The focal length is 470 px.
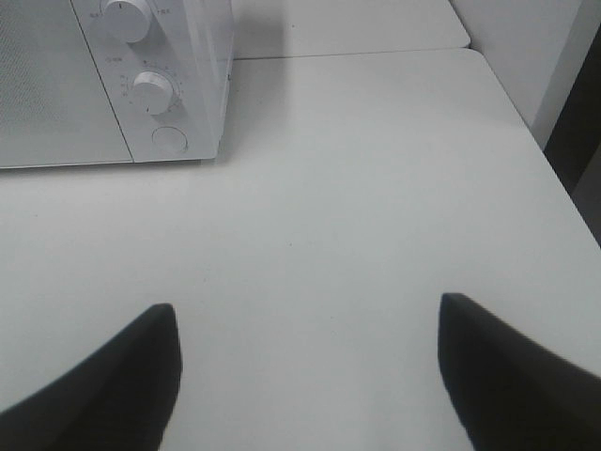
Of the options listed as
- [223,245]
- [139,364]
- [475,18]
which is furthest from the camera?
[475,18]

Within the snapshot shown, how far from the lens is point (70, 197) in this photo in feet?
1.624

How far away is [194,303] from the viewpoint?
16.16 inches

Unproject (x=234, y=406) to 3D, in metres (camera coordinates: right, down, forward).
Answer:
(-0.049, 0.147, 0.352)

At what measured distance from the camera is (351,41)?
2.390 feet

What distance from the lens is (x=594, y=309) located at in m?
0.407

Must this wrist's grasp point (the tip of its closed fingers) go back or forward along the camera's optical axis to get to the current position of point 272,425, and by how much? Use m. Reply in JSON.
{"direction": "forward", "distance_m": 0.223}

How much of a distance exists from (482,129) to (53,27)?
0.468 metres

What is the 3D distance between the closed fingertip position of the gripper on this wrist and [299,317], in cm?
28.8

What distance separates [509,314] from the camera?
0.403 meters

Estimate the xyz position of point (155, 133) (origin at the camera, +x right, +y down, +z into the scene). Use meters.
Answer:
(-0.149, -0.077, 0.484)

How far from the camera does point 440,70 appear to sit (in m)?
0.671

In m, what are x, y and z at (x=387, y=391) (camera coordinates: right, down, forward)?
(0.066, 0.139, 0.361)

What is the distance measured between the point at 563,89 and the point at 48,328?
549 millimetres

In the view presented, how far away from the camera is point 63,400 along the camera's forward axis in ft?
0.247

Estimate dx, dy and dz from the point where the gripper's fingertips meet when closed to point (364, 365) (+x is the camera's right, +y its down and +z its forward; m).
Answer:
(0.051, 0.093, 0.254)

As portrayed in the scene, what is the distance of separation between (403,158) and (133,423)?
0.477 metres

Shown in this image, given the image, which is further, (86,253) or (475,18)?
(475,18)

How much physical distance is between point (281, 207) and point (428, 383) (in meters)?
0.220

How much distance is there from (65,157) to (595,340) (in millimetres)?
529

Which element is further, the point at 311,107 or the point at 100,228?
the point at 311,107

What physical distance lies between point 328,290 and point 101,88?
281 millimetres

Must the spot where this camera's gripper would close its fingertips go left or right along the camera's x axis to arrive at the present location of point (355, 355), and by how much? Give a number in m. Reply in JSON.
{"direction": "right", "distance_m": 0.044}

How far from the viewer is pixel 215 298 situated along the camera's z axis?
41.4 cm

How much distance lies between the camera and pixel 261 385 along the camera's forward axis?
14.27 inches

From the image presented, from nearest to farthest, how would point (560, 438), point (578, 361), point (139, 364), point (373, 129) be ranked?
1. point (560, 438)
2. point (139, 364)
3. point (578, 361)
4. point (373, 129)
